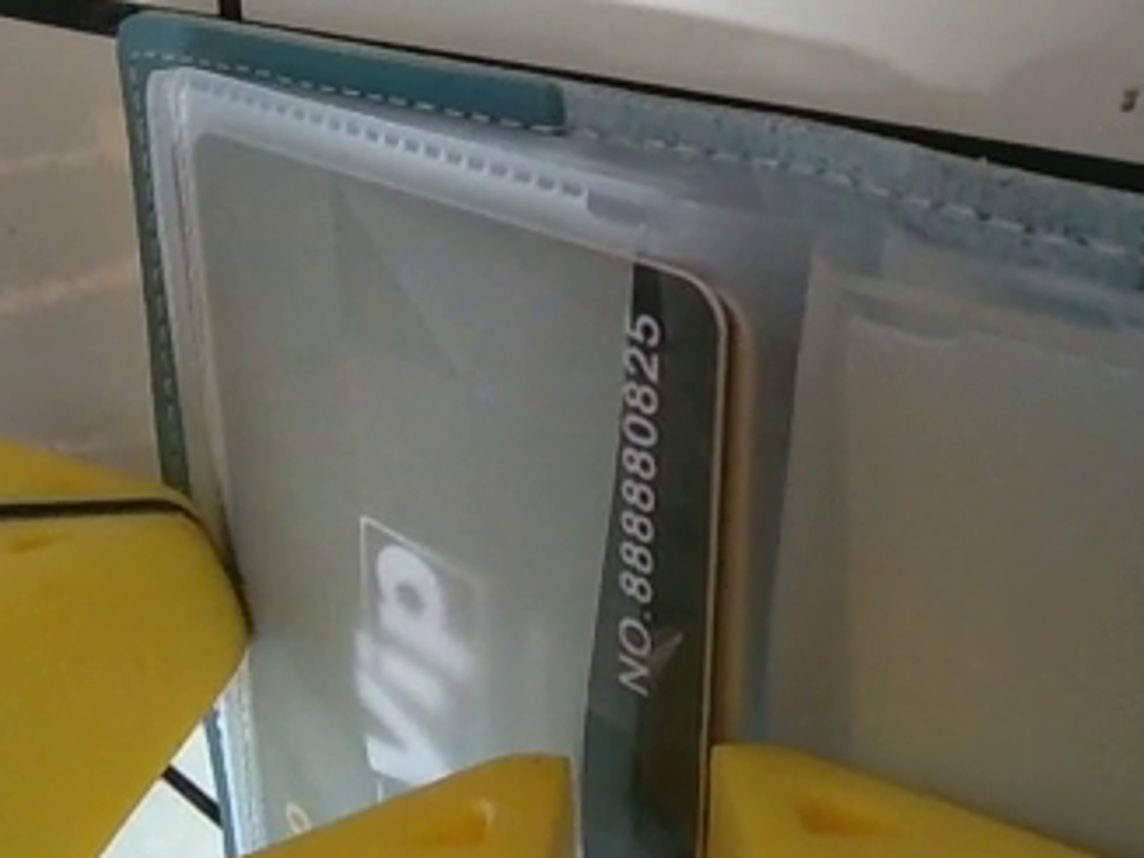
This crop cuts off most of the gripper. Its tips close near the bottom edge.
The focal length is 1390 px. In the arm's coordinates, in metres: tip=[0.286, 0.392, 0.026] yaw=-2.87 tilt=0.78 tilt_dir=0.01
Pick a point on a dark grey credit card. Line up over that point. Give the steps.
Dark grey credit card: at (641, 775)
Spot straight below the gripper: (646, 818)
Error right in the image ≈ 0.000 m
Error up in the image ≈ 0.003 m
Image right, in the arm's axes = (cos(yaw), sin(yaw)) = (cos(-2.87), sin(-2.87)) = (-0.963, -0.268)
Image up, in the arm's axes = (-sin(yaw), cos(yaw)) = (0.268, -0.963)
Move = error right × image right + error up × image up = 0.000 × (-0.963, -0.268) + 0.003 × (0.268, -0.963) = (0.001, -0.003) m
Target = tip + move = (0.286, 0.392) + (0.001, -0.003) = (0.287, 0.389) m
Distance to move = √(0.001² + (-0.003)²) = 0.003 m
Lined up to begin with (within 0.02 m)? 0.003 < 0.02, so yes
